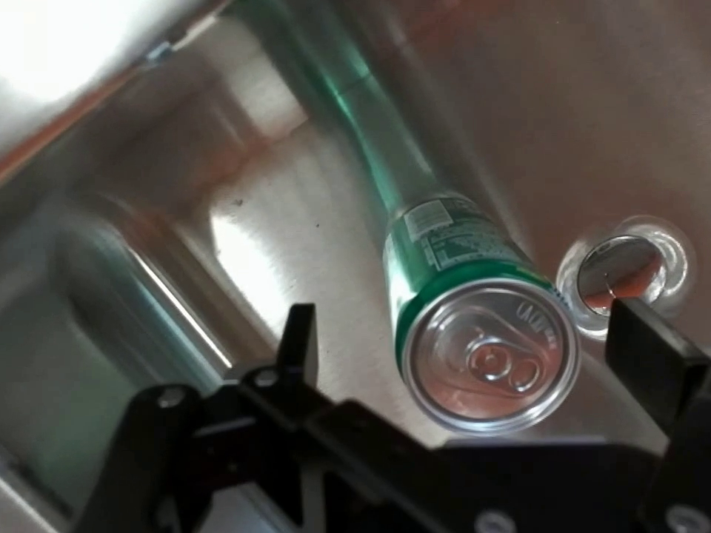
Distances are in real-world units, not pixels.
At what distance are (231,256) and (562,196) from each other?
15.3 centimetres

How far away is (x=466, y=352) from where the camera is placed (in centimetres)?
16.2

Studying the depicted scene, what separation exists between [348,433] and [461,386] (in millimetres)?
83

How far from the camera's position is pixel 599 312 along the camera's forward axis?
26.3 cm

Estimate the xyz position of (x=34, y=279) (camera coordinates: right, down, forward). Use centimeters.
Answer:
(-12.0, 0.5, 20.4)

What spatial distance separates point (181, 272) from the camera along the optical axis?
0.240 meters

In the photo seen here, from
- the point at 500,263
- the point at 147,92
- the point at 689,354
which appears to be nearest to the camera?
the point at 689,354

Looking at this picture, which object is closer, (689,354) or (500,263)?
(689,354)

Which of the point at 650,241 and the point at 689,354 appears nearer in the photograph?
the point at 689,354

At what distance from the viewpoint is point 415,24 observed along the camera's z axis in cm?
22.1

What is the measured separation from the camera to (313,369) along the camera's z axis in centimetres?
14.1

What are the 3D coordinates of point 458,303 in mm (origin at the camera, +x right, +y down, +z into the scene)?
(30, 11, 157)

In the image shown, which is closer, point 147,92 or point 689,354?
point 689,354

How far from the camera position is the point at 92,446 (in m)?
0.194

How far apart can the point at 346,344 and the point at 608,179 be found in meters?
0.142

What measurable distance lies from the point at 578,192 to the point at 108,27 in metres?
0.199

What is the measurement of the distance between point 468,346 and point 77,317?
15.7 centimetres

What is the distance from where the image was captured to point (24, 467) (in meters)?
0.172

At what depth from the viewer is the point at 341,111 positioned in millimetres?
235

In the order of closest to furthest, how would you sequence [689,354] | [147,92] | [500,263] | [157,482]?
[157,482]
[689,354]
[500,263]
[147,92]

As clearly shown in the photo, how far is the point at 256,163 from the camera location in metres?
0.239

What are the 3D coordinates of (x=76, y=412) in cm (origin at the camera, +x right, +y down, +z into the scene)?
(-10.1, 5.3, 19.7)

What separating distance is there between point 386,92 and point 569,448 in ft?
0.574
